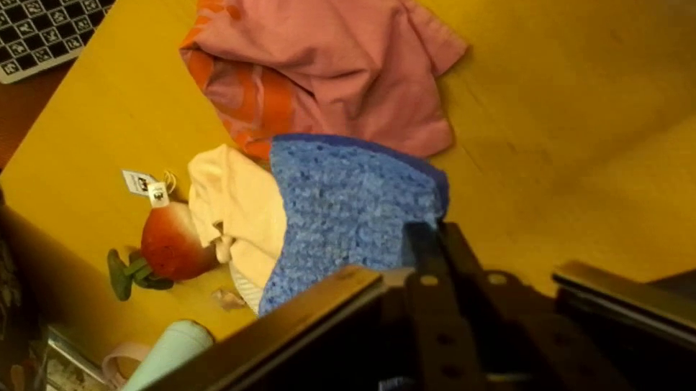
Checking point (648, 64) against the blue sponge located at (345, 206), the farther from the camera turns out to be point (648, 64).
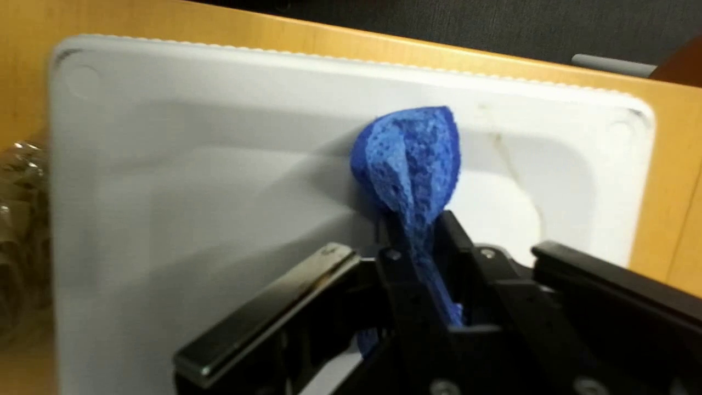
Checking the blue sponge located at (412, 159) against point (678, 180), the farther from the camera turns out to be point (678, 180).
